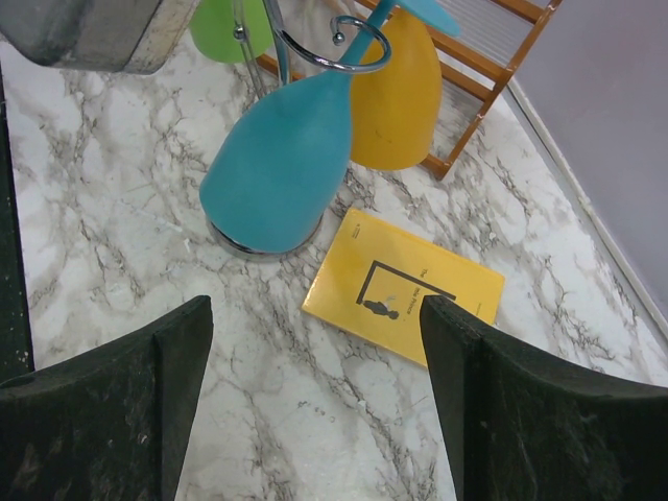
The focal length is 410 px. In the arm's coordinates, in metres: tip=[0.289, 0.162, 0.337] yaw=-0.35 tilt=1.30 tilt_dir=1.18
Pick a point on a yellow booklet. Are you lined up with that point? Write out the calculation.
Yellow booklet: at (379, 270)
Where the gripper would land if lowered vertically: (283, 391)
Gap right in the picture: about 0.108 m
Gap up in the picture: about 0.138 m
Picture right, in the arm's axes = (cos(yaw), sin(yaw)) = (cos(-0.35), sin(-0.35)) = (0.939, -0.343)
Picture up, in the arm's axes = (-sin(yaw), cos(yaw)) = (0.343, 0.939)
Move = gap right * picture right + gap up * picture up = 0.108 * (0.939, -0.343) + 0.138 * (0.343, 0.939) = (0.149, 0.093) m
New position = tip + move = (0.289, 0.162) + (0.149, 0.093) = (0.438, 0.255) m
Distance to move = sqrt(0.149^2 + 0.093^2) = 0.176 m
Lined up (within 0.02 m)? 0.176 >= 0.02, so no
